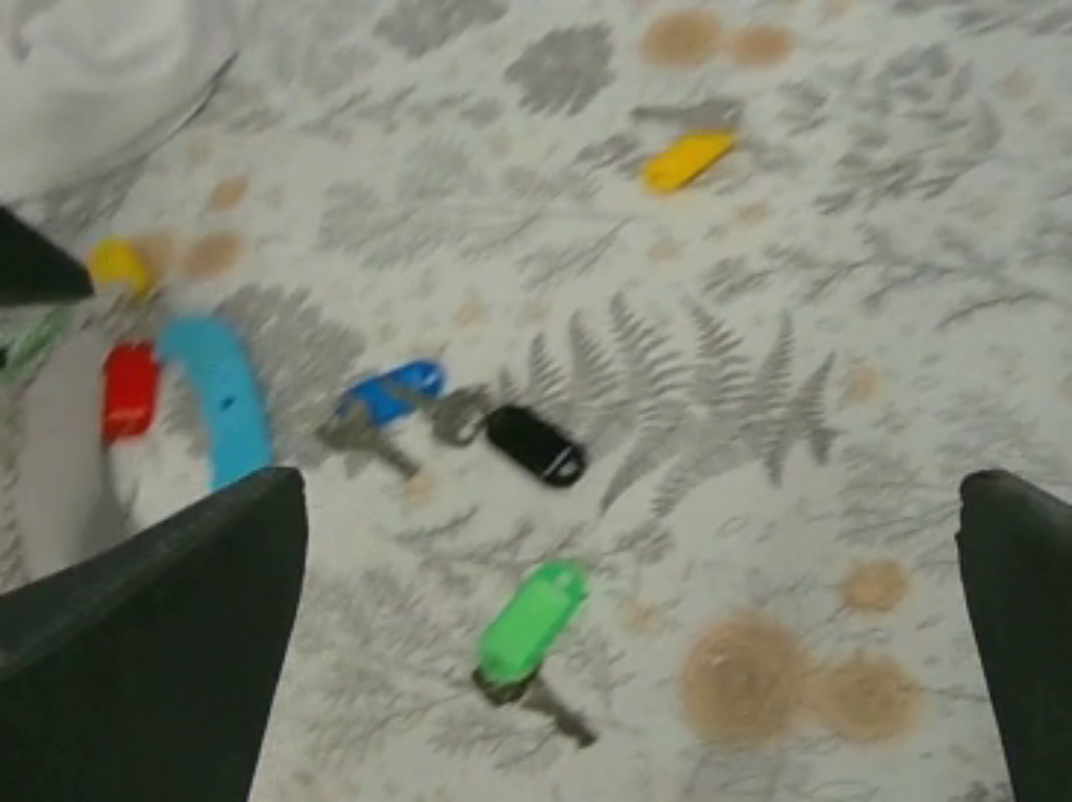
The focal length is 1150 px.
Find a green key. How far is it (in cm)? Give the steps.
Pixel: (518, 641)
Opposite edges: (489, 683), (568, 563)
Size in pixels = √((568 - 489)² + (683 - 563)²) = 144 px
Real size ≈ 5.1 cm
Distance = focal length × real size / size in pixels = 1150 × 5.1 / 144 = 40.7 cm
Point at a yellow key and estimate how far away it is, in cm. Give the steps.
Pixel: (674, 165)
Opposite edges: (651, 183), (726, 133)
Size in pixels = √((726 - 651)² + (183 - 133)²) = 90 px
Real size ≈ 4.1 cm
Distance = focal length × real size / size in pixels = 1150 × 4.1 / 90 = 52.4 cm
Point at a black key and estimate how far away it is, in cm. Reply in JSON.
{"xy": [518, 430], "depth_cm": 45.7}
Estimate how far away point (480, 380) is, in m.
0.48
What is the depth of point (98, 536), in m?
0.48
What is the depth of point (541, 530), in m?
0.43
